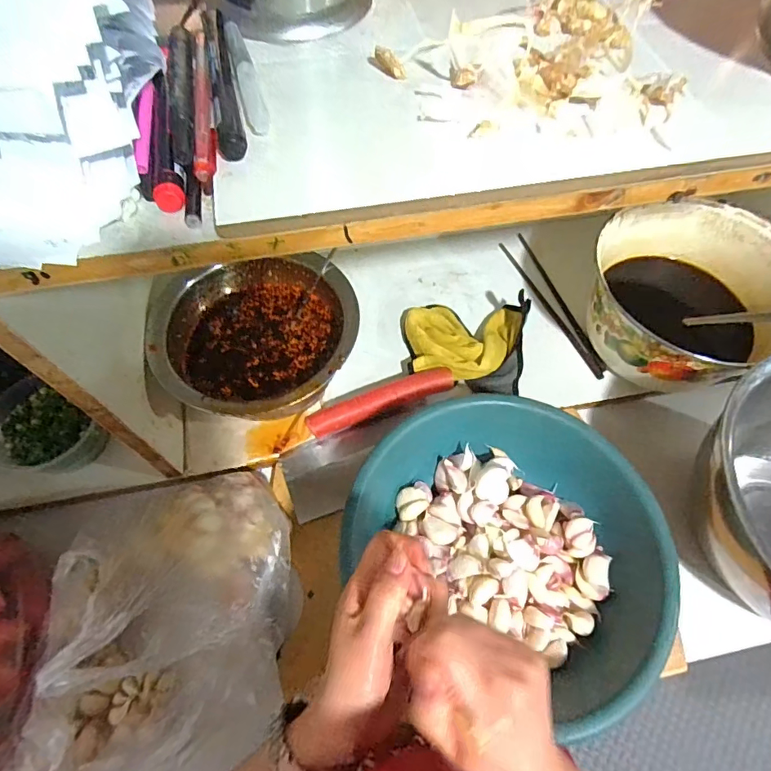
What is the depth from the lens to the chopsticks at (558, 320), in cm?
64.1
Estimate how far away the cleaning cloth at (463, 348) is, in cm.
58.5
